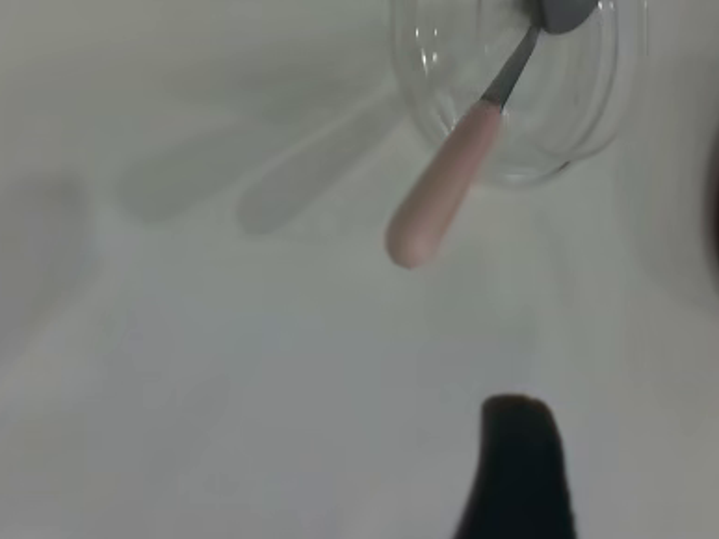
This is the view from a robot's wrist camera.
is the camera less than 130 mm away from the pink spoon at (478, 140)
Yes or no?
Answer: no
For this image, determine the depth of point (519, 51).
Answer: Close to 336 mm.
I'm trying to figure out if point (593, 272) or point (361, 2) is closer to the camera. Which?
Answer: That's point (361, 2).
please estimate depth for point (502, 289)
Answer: 343 mm.
